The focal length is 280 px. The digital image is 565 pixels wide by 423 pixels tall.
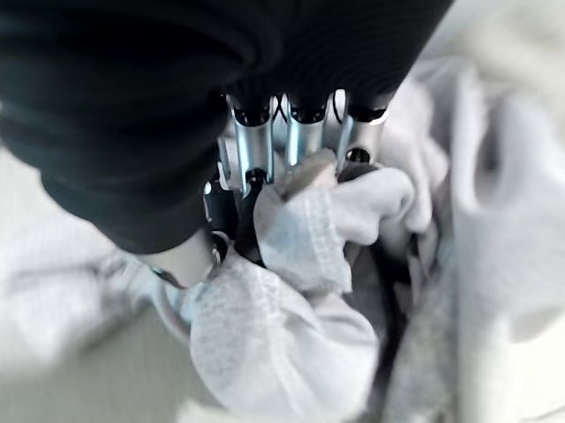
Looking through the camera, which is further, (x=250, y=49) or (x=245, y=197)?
(x=245, y=197)

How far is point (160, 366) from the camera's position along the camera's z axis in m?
0.165

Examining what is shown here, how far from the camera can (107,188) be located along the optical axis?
2.46 inches

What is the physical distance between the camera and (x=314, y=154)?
12.4 centimetres

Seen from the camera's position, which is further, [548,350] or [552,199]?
[548,350]

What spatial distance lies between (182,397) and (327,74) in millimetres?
175

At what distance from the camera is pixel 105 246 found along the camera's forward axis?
0.568 ft

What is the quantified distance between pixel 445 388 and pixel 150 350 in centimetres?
15.7

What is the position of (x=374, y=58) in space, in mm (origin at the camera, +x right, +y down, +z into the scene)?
(26, -41, 69)

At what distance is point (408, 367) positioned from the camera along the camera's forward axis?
136 millimetres

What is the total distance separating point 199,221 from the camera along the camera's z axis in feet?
0.284

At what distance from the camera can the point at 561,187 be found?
0.394 feet

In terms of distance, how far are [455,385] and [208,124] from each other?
15.2 cm

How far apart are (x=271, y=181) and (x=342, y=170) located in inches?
1.30

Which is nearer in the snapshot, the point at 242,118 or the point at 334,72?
the point at 334,72

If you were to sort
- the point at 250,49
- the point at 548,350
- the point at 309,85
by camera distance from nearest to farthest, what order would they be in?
the point at 250,49, the point at 309,85, the point at 548,350

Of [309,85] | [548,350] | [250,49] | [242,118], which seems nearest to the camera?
[250,49]

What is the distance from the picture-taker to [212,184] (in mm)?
139

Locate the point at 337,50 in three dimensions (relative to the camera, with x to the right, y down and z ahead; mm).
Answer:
(16, -40, 65)

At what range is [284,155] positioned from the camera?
16.7cm

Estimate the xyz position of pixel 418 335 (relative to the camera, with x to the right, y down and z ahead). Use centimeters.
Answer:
(7.3, 5.4, 13.7)

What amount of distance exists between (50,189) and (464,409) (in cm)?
17.3

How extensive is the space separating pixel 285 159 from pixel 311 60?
86 millimetres
